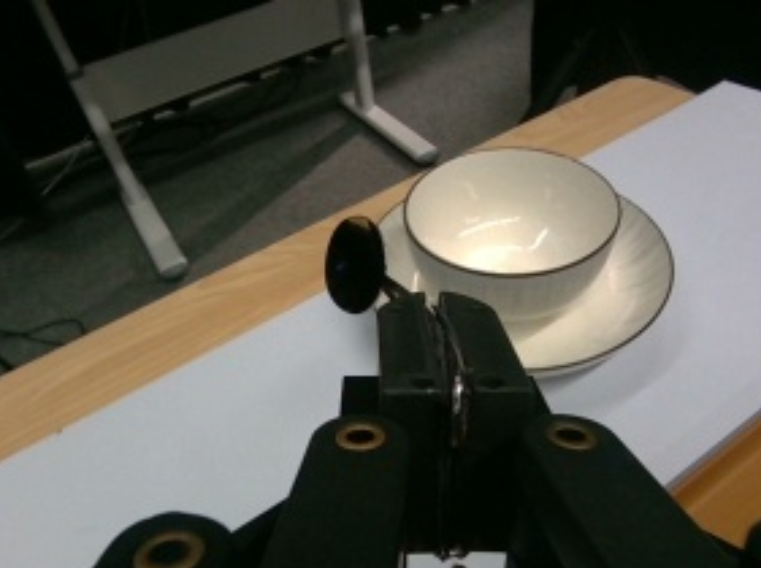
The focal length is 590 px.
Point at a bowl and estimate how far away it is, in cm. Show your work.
Position in the image: (510, 209)
Edges: (415, 184), (603, 267)
Span in pixels = sqrt((603 - 415)^2 + (267 - 184)^2) = 206 px
Physical span: about 11.7 cm
Distance from the camera = focal length * physical span / span in pixels = 590 * 11.7 / 206 = 33.5 cm
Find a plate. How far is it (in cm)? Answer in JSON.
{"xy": [564, 344], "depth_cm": 32.8}
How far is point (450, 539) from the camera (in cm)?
8.6
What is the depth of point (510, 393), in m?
0.081
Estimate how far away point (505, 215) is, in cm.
36.5
